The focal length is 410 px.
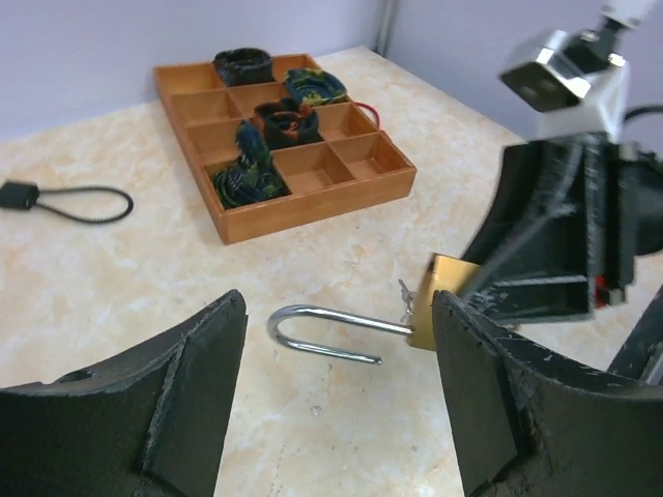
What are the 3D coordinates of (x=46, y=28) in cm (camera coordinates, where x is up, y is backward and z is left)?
(27.4, -49.6, 36.0)

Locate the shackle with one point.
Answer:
(323, 351)

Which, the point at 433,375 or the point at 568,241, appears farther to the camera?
the point at 433,375

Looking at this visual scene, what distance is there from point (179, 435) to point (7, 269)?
1.424 feet

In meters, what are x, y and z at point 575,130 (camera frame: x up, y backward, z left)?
(0.069, -0.233, -0.139)

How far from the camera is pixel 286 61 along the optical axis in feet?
2.279

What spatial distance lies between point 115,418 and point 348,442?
1.022ft

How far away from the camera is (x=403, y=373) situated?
388 millimetres

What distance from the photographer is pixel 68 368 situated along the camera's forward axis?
34.9 centimetres

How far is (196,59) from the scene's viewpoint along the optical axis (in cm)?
65.2

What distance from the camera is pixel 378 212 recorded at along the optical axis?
1.745ft

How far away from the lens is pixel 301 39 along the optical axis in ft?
2.527

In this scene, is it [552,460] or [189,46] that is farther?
[189,46]

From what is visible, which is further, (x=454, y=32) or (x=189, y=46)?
(x=454, y=32)

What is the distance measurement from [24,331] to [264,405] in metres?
0.231

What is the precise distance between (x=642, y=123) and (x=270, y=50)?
624 mm

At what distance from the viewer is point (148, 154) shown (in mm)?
549

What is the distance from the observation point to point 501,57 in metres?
0.718
